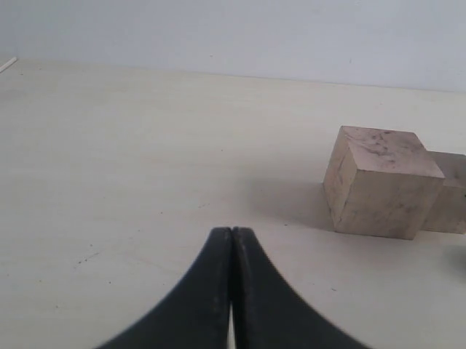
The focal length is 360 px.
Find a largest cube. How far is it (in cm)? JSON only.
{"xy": [378, 182], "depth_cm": 31.6}
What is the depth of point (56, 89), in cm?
57.5
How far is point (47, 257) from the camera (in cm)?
31.4
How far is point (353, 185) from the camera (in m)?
0.32
